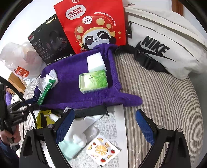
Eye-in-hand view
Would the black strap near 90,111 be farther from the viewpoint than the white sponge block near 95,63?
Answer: no
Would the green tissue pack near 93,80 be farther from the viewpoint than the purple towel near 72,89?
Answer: no
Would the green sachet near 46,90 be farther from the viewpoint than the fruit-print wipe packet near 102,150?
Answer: yes
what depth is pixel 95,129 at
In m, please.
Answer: 0.165 m
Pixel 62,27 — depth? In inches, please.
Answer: 8.0 in
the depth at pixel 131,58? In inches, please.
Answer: 10.5 in
